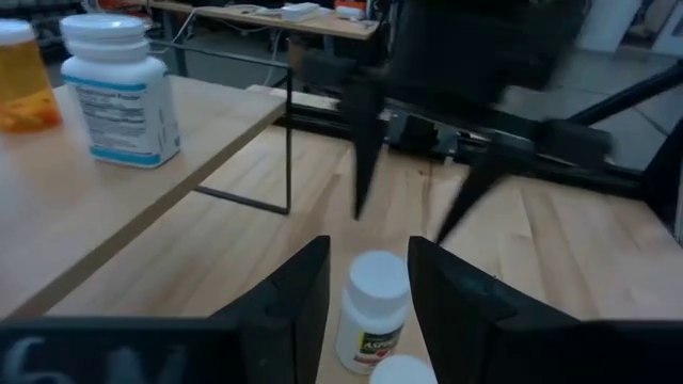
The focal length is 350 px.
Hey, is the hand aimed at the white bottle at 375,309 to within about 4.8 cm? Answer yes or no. no
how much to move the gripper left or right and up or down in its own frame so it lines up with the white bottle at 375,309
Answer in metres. right 0.010, down 0.094
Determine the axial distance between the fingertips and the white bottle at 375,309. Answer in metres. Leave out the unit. 0.092
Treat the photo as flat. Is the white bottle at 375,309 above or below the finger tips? below
